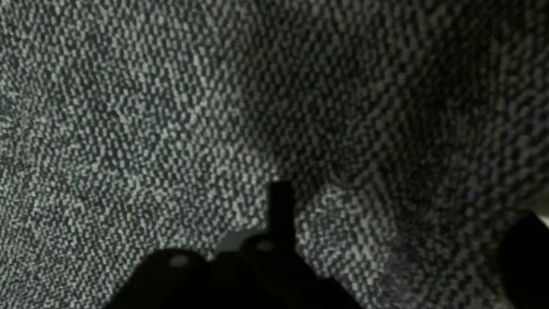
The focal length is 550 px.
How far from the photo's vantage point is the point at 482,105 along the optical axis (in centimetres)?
14.1

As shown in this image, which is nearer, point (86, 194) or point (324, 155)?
point (324, 155)

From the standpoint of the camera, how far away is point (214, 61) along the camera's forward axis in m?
0.174

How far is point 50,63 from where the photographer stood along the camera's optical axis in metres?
0.201

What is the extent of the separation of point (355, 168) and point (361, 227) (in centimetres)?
2.1

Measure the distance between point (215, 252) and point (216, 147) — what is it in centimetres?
4.1

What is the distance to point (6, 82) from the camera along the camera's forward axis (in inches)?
8.40

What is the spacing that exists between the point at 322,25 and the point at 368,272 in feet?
0.263

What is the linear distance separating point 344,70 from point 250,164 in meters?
0.047

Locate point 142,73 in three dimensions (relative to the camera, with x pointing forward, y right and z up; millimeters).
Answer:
(187, -44, 27)

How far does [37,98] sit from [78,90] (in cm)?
2.1

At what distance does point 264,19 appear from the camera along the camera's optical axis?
0.163 meters

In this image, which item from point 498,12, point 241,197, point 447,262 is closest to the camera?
point 498,12

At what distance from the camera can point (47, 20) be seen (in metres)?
0.195

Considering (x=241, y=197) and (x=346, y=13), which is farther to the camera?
(x=241, y=197)

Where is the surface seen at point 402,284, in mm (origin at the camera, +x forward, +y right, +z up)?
(169, 40, -40)

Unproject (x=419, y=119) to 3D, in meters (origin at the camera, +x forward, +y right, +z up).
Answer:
(0.150, 0.040, 0.010)

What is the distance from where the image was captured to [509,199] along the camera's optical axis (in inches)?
5.52

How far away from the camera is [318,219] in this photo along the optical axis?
179 mm

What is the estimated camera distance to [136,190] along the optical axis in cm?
20.6

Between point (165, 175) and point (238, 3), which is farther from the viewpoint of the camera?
point (165, 175)

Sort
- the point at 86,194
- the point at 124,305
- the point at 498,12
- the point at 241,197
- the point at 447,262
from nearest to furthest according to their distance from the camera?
the point at 124,305 → the point at 498,12 → the point at 447,262 → the point at 241,197 → the point at 86,194
